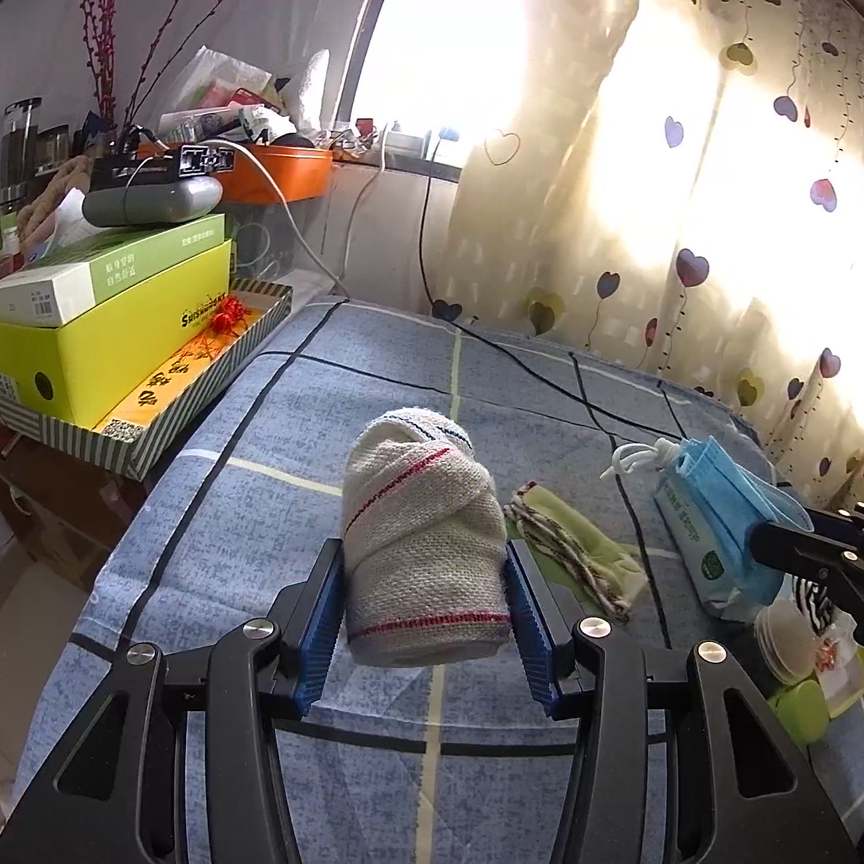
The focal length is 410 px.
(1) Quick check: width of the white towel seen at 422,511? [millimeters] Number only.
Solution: 44
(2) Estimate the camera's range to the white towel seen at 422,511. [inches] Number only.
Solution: 4.0
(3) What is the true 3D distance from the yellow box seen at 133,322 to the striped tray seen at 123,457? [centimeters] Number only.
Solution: 12.8
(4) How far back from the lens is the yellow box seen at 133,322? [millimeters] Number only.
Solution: 273
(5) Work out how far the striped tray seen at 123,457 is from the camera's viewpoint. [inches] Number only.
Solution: 8.9
